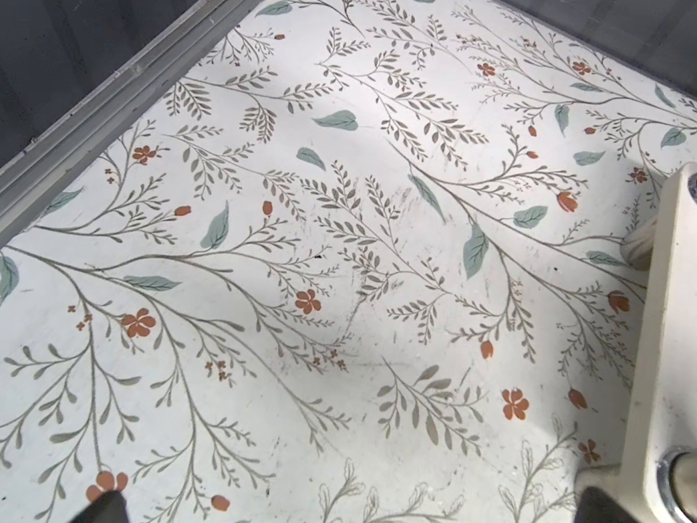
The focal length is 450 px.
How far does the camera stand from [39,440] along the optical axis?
8.27 inches

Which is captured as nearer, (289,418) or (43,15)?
(289,418)

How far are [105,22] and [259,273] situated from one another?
23.8cm

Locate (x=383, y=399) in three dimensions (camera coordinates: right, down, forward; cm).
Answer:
(1.9, 6.9, 24.3)

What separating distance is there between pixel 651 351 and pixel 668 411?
2.8 centimetres

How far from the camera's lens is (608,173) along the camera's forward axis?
34.3 centimetres

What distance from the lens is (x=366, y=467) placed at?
22.7 cm

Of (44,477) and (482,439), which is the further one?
(482,439)

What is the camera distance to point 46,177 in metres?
0.29

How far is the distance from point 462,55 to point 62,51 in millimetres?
306

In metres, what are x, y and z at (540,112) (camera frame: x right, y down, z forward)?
(0.155, -0.112, 0.361)

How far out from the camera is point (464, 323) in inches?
10.61

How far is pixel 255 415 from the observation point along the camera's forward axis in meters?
0.23

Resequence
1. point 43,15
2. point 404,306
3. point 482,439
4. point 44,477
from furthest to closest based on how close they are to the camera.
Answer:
point 43,15 → point 404,306 → point 482,439 → point 44,477

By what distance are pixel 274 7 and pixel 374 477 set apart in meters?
0.33

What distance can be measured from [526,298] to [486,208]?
0.211ft

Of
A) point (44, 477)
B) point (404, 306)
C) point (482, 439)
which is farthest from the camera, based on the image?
point (404, 306)

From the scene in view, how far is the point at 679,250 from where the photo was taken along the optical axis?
0.23 metres

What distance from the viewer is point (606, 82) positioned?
391mm

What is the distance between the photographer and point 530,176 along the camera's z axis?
1.079ft

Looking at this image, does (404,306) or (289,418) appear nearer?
(289,418)

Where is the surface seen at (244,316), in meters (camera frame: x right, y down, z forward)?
(-0.057, 0.028, 0.251)

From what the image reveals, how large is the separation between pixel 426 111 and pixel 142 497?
0.29 m
